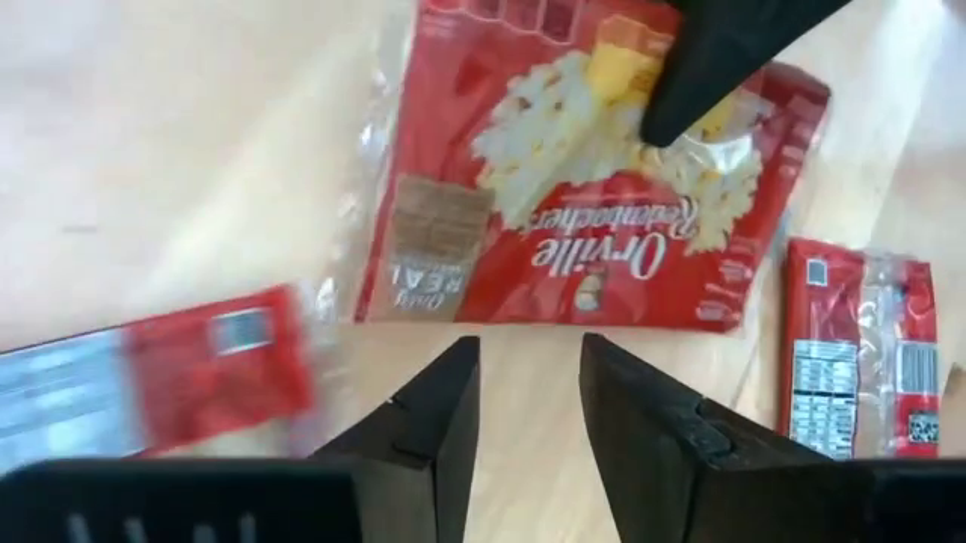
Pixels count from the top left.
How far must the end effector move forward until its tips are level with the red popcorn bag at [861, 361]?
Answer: 118 mm
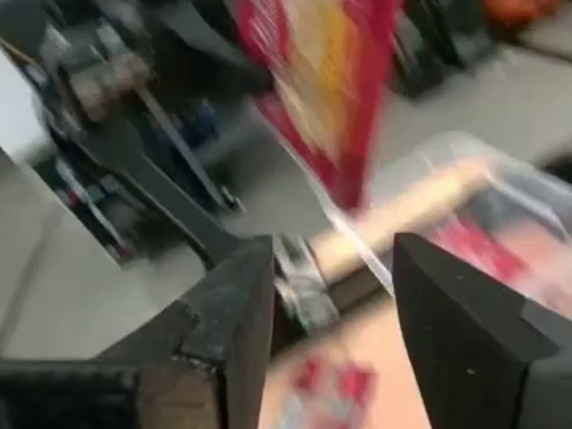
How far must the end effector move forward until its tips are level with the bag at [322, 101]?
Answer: 110 mm
